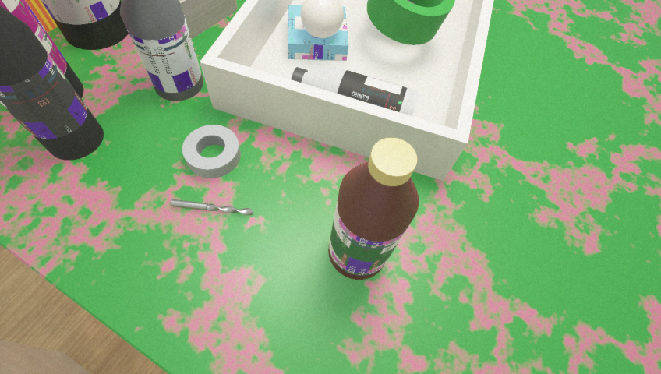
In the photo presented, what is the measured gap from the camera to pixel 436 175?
1.450 feet

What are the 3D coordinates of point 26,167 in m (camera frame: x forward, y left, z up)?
(0.415, 0.338, 0.021)

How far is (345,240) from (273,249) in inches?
4.26

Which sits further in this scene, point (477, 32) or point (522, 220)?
point (477, 32)

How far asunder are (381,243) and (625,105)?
477 mm

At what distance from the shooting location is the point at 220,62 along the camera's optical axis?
412mm

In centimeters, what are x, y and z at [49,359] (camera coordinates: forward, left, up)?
(81.8, 61.5, -37.8)

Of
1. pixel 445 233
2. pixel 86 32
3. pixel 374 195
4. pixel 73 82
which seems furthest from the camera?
pixel 86 32

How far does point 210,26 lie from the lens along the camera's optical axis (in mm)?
551

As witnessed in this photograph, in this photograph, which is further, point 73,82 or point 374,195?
point 73,82

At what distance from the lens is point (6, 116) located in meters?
0.45

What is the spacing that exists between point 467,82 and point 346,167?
0.549 ft

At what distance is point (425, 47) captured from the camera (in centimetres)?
55.9

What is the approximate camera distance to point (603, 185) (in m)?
0.46

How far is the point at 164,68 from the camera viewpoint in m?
0.43

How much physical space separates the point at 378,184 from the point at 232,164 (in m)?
0.23

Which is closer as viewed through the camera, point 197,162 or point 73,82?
point 197,162

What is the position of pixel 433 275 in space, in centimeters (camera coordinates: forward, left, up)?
(38.7, -10.7, -9.2)

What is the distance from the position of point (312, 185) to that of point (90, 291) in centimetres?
24.4

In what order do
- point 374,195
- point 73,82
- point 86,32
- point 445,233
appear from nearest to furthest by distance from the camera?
point 374,195
point 445,233
point 73,82
point 86,32

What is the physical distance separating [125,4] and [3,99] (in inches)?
5.63

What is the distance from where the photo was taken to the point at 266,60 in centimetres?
52.1

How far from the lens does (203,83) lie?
0.49 m
